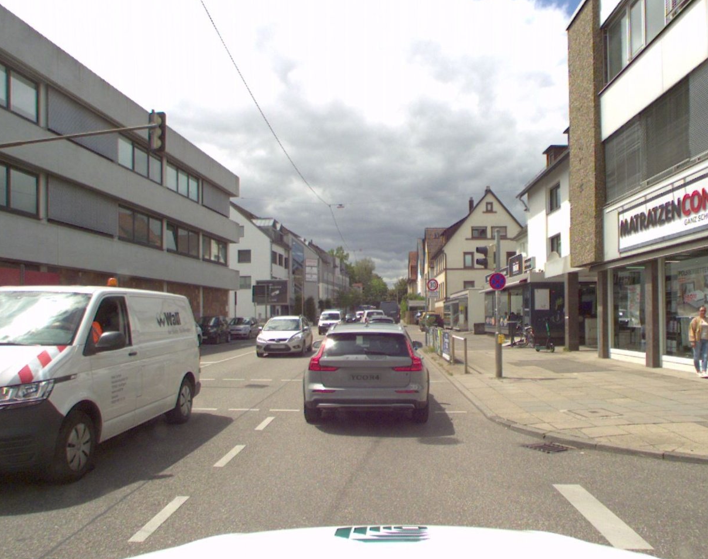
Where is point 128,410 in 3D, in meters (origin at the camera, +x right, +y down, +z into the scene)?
(-2.52, 1.46, 6.39)

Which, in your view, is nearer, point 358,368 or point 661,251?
point 358,368

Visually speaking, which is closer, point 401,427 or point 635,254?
point 401,427

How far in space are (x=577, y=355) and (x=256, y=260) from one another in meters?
56.4

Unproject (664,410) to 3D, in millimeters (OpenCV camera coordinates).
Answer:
(4530, 1892, 8012)

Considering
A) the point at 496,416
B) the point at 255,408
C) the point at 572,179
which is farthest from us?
the point at 572,179

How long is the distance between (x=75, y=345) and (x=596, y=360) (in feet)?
47.8

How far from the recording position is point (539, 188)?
108 feet

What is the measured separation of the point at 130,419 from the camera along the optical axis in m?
6.60

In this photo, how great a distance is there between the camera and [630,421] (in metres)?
7.26

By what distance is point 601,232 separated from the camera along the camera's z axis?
1654 cm

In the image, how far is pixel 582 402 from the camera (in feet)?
30.3

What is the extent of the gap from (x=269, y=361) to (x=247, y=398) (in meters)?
7.95

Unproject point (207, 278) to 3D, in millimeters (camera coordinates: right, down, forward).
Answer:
(-9680, -2, 38352)

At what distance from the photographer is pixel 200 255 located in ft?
127

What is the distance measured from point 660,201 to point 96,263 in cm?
2245

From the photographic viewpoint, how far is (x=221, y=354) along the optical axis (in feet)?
75.3

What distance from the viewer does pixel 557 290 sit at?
24.0 meters

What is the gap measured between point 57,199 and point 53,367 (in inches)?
836

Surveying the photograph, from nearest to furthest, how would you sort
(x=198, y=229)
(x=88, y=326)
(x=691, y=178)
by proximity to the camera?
(x=88, y=326)
(x=691, y=178)
(x=198, y=229)

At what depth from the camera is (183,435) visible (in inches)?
294

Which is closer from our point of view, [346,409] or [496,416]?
[346,409]

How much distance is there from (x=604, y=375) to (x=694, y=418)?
5.37 metres
